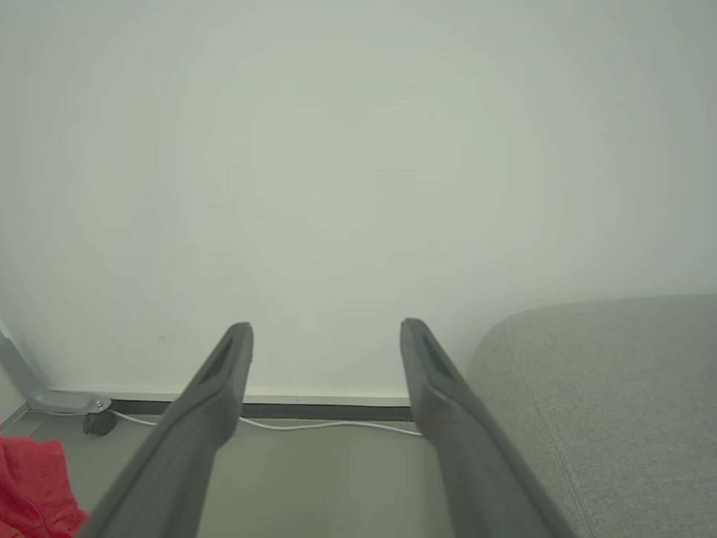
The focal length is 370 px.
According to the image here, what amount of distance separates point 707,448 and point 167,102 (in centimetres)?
69.1

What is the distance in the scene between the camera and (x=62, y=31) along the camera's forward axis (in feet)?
1.629

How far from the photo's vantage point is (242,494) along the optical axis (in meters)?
0.619

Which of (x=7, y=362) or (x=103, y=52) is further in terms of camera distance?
(x=7, y=362)

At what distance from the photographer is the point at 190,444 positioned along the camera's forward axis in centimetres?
6.6

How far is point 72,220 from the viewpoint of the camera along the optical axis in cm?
62.4

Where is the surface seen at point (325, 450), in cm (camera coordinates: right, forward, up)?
(-6.6, 70.1, -35.9)

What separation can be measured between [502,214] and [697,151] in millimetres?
250

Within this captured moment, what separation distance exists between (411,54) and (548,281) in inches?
15.48

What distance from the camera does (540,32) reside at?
1.562 ft

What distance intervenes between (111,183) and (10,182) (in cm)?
20.6

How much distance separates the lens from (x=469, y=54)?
49.1 centimetres

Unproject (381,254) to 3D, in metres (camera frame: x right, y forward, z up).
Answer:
(0.035, 0.614, 0.024)

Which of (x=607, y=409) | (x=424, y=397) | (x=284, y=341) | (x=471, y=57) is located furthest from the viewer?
(x=284, y=341)

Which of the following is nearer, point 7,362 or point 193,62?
point 193,62

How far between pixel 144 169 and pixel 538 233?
623mm

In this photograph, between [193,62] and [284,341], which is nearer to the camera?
[193,62]

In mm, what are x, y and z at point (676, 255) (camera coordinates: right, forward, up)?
(471, 584, 19)

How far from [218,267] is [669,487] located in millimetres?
627

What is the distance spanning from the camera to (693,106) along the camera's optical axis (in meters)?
0.498

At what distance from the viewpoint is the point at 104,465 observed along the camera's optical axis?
2.257ft

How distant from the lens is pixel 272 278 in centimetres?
64.8

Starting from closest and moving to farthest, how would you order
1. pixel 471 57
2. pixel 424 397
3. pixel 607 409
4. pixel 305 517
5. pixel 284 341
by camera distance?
pixel 424 397
pixel 607 409
pixel 471 57
pixel 305 517
pixel 284 341
